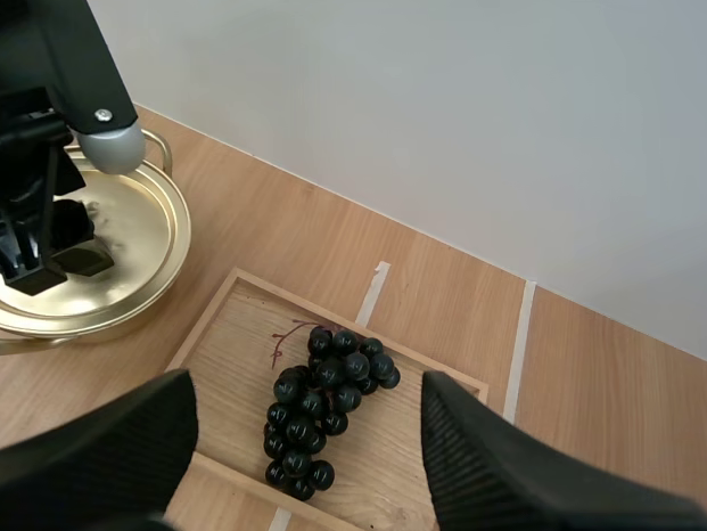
Could you check which is nearer to the camera, the spot at pixel (x=314, y=172) or the spot at pixel (x=510, y=521)? spot at pixel (x=510, y=521)
what is distance of the spot at pixel (x=129, y=299) to the camera
(in centimeters) Just the number. 32.6
What distance is there between the spot at pixel (x=129, y=299) and the spot at pixel (x=314, y=172)? (in centimeters) Just the number. 24.5
Hey, which is nearer the camera, the spot at pixel (x=667, y=141) or the spot at pixel (x=97, y=79)? spot at pixel (x=97, y=79)
Work out how far the spot at pixel (x=506, y=188) is from the camera's viewpoint. (in centimeters) Just the number. 41.6
How far does the spot at pixel (x=566, y=220) lie from the point of view of this shot? (in centimeters) Just the number. 41.9
